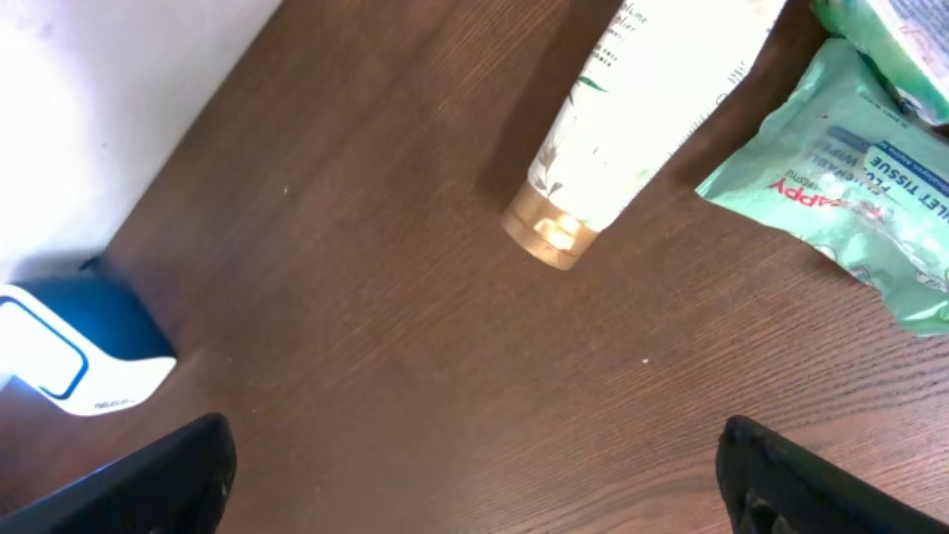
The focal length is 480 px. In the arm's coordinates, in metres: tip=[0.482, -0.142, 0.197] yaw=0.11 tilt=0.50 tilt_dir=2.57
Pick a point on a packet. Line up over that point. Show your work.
Packet: pixel (835, 177)
Where the gripper would land: (607, 287)
Gap right in the image ≈ 0.094 m
Gap up in the image ≈ 0.060 m
Image right, in the arm's axes = (cos(yaw), sin(yaw)) = (cos(0.11), sin(0.11)) = (0.994, 0.110)
Image up, in the arm's axes = (-sin(yaw), cos(yaw)) = (-0.110, 0.994)
Move = gap right * image right + gap up * image up = 0.094 * (0.994, 0.110) + 0.060 * (-0.110, 0.994) = (0.087, 0.070) m
Target = tip + move = (0.482, -0.142) + (0.087, 0.070) = (0.569, -0.072) m
Distance to move = sqrt(0.087^2 + 0.070^2) = 0.112 m
Lined up to begin with (within 0.02 m)? 0.112 >= 0.02, so no
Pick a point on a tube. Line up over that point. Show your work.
Tube: pixel (670, 61)
Where the gripper would land: (607, 287)
Gap right in the image ≈ 0.029 m
Gap up in the image ≈ 0.110 m
Image right, in the arm's axes = (cos(yaw), sin(yaw)) = (cos(0.11), sin(0.11)) = (0.994, 0.110)
Image up, in the arm's axes = (-sin(yaw), cos(yaw)) = (-0.110, 0.994)
Move = gap right * image right + gap up * image up = 0.029 * (0.994, 0.110) + 0.110 * (-0.110, 0.994) = (0.017, 0.113) m
Target = tip + move = (0.482, -0.142) + (0.017, 0.113) = (0.499, -0.029) m
Distance to move = sqrt(0.017^2 + 0.113^2) = 0.114 m
Lined up to begin with (within 0.02 m)? 0.114 >= 0.02, so no
